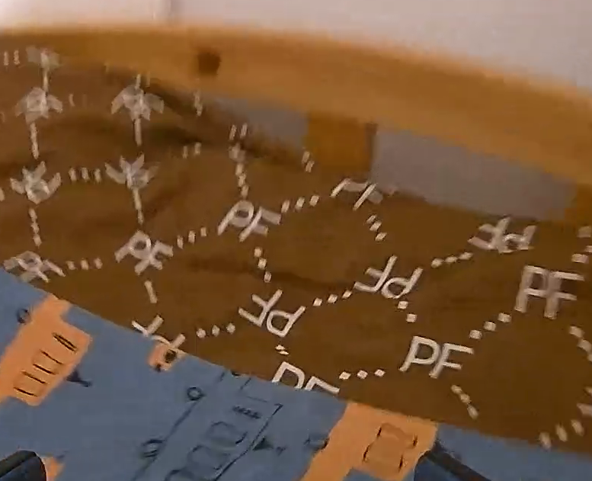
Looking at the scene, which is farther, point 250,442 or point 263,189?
point 263,189

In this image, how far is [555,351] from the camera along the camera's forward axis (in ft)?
0.832

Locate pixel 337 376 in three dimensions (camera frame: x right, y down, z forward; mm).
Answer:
(21, 66, 274)

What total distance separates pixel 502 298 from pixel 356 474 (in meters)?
0.127

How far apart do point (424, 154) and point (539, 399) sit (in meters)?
0.173

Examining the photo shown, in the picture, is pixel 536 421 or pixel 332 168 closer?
pixel 536 421

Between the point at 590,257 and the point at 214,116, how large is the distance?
27.3cm

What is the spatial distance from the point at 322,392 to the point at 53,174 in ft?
0.785

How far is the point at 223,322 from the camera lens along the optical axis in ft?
1.032

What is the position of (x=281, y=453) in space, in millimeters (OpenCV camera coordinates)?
(-5, 87, 222)

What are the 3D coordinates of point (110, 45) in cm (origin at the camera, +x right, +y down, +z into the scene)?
(-14.7, -16.4, 43.3)

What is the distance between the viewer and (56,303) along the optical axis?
303mm

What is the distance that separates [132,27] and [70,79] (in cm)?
6.6

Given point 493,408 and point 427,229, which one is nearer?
point 493,408

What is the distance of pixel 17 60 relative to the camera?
414 millimetres

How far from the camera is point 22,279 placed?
32.4 centimetres

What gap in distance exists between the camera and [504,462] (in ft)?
0.691

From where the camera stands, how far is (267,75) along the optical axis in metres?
0.388

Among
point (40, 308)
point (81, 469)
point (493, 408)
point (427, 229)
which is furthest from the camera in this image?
point (427, 229)

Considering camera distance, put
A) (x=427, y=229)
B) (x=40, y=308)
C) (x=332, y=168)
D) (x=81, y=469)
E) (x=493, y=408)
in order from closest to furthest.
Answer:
(x=81, y=469) → (x=493, y=408) → (x=40, y=308) → (x=427, y=229) → (x=332, y=168)

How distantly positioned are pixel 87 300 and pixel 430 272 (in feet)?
0.657

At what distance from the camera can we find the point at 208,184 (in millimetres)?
373

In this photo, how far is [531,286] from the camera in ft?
0.907
